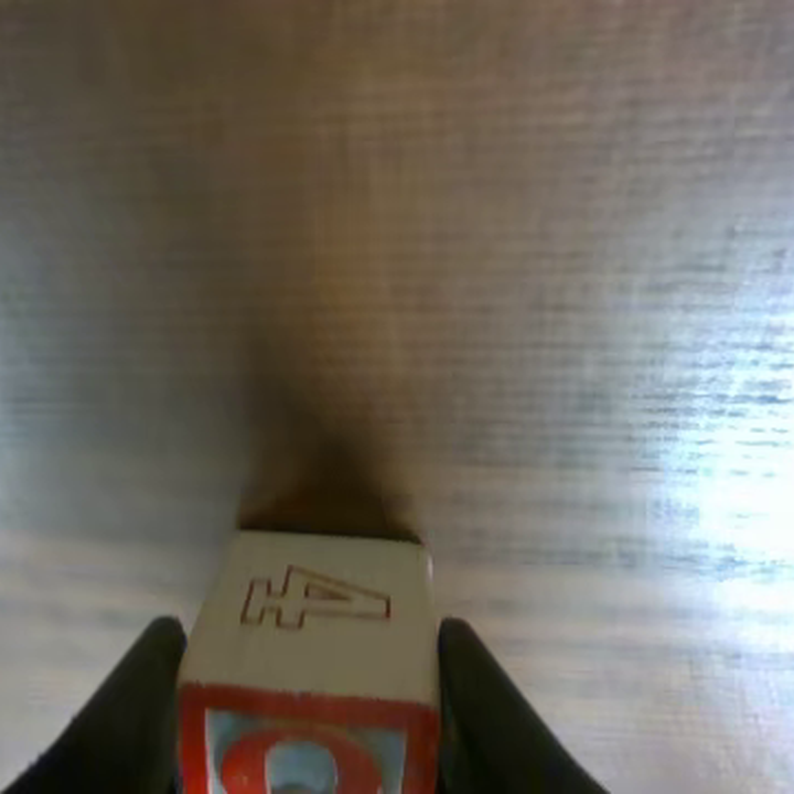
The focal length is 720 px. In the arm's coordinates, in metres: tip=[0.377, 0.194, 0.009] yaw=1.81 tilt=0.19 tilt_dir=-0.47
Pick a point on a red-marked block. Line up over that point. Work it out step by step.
Red-marked block: pixel (307, 676)
Where the gripper would land: (318, 562)
Gap right in the picture: about 0.002 m
Gap up in the picture: about 0.016 m, after correcting for the viewing angle (in raw pixels, the point is below the landing spot)
Picture right, in the arm's axes = (cos(yaw), sin(yaw)) = (cos(1.81), sin(1.81)) = (-0.237, 0.972)
Picture up, in the arm's axes = (-sin(yaw), cos(yaw)) = (-0.972, -0.237)
Move = gap right * picture right + gap up * picture up = 0.002 * (-0.237, 0.972) + 0.016 * (-0.972, -0.237) = (-0.016, -0.002) m
New position = tip + move = (0.377, 0.194) + (-0.016, -0.002) = (0.361, 0.192) m
Distance to move = sqrt((-0.016)^2 + (-0.002)^2) = 0.016 m
Lined up to begin with (within 0.02 m)? 0.016 < 0.02, so yes
